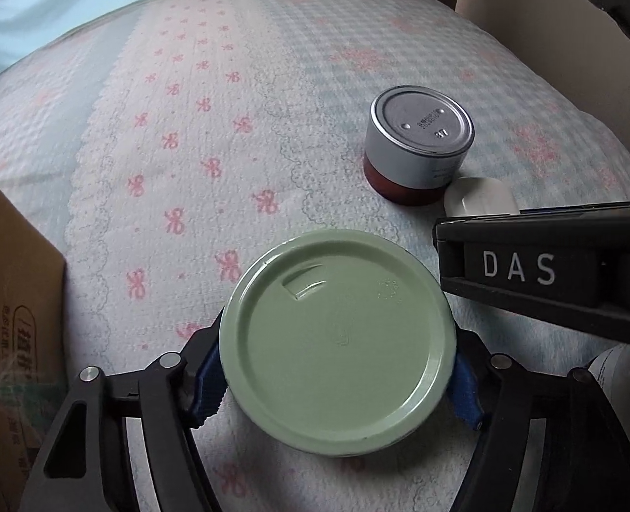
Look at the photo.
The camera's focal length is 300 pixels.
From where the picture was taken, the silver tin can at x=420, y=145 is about 11.8 cm away.
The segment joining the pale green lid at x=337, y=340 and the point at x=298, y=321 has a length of 1.2 cm.
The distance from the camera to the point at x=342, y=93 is 18.5 cm.
